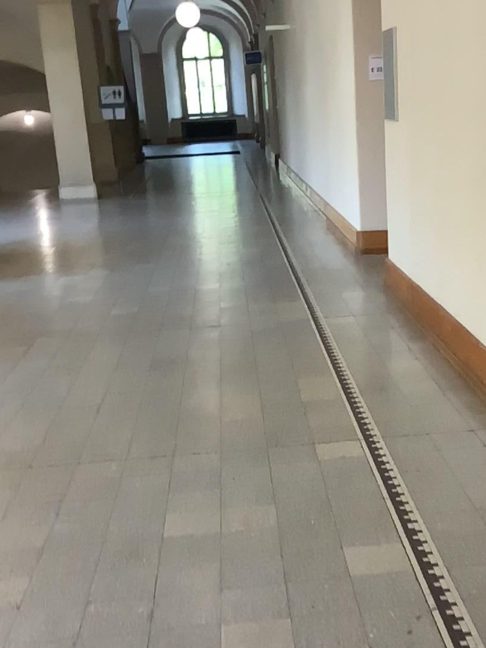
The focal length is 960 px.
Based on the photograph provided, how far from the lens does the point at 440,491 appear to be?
347 cm

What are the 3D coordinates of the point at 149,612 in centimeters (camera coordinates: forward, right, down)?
(276, -27, 84)

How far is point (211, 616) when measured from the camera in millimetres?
2709

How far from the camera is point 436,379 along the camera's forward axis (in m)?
4.79

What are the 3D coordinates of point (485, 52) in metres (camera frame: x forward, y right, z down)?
(4.28, 1.08, -1.21)

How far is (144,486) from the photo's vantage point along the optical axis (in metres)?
3.68

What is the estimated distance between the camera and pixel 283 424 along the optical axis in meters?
4.27

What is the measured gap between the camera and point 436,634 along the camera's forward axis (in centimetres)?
251

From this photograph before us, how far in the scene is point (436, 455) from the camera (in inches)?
150

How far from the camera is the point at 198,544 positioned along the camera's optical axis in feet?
10.4

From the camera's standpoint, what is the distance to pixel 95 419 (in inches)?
178
